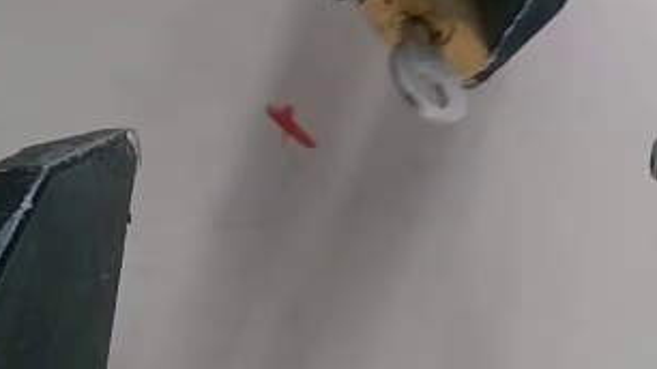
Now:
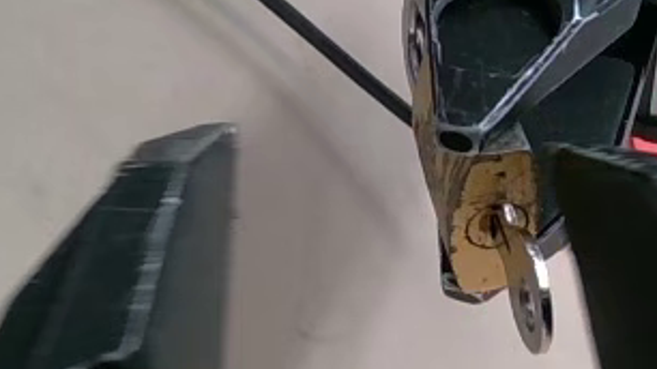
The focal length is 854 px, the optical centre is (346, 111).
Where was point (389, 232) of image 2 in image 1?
hidden
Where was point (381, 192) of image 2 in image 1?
hidden
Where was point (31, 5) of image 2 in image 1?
out of view
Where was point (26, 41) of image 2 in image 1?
out of view
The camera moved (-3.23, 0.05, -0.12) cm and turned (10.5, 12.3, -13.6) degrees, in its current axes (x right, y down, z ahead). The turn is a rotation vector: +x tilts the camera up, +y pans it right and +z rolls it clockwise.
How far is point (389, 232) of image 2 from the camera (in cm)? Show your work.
In image 1: hidden, so can't triangulate
Estimated depth ≈ 25.3 cm
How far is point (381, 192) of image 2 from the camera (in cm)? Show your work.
In image 1: hidden, so can't triangulate
Estimated depth ≈ 25.9 cm
